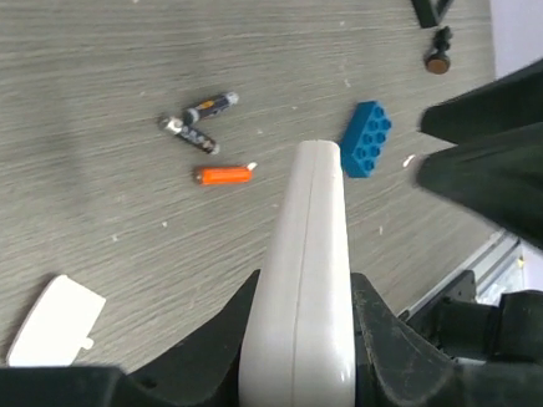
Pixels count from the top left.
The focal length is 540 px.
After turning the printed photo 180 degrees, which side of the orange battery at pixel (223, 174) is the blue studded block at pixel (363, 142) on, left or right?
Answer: left
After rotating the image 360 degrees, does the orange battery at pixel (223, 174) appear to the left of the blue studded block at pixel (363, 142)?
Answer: yes
